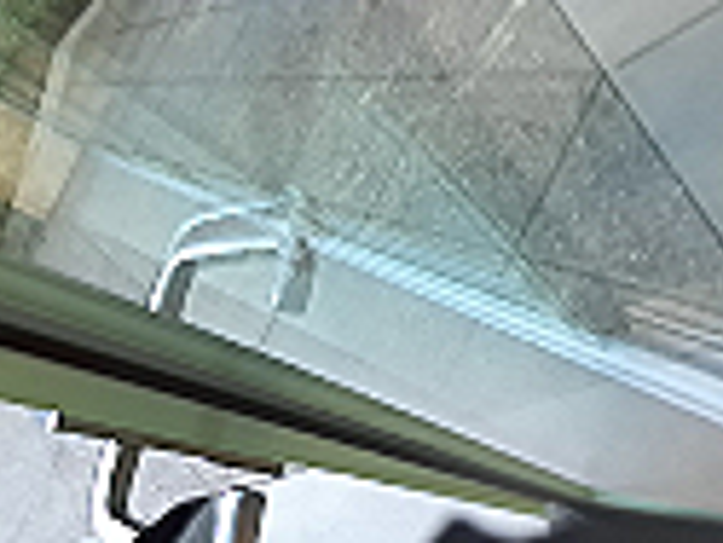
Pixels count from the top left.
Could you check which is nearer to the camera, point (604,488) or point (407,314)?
Point (604,488)
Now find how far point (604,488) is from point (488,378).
Approximately 1.0 feet
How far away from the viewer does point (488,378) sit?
Approximately 4.1 feet
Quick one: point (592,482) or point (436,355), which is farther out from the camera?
Point (436,355)
